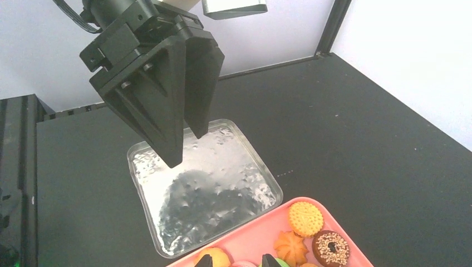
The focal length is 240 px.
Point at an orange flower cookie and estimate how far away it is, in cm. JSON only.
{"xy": [305, 216], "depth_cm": 32.2}
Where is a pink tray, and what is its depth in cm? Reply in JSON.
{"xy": [248, 243], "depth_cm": 30.1}
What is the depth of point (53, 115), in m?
0.440
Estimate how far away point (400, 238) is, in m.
0.329
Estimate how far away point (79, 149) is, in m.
0.373
